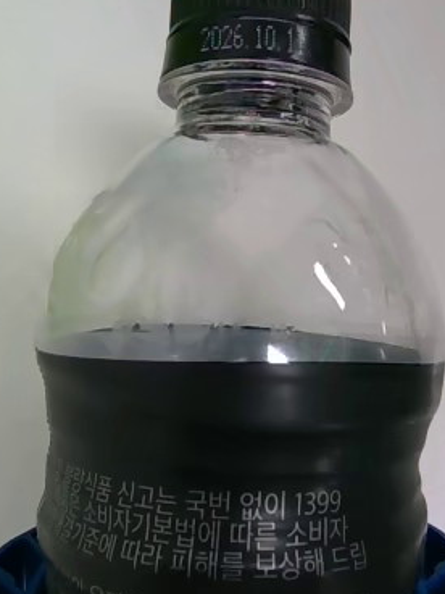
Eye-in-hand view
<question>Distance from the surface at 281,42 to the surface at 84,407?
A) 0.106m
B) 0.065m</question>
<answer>B</answer>
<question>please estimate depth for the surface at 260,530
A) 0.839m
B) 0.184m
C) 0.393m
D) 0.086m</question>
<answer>D</answer>
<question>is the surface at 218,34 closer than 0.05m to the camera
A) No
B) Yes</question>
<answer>A</answer>
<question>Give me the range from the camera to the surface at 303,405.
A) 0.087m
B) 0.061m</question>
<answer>A</answer>
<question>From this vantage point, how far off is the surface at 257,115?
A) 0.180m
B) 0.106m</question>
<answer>B</answer>
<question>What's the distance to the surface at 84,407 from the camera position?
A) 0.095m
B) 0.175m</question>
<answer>A</answer>
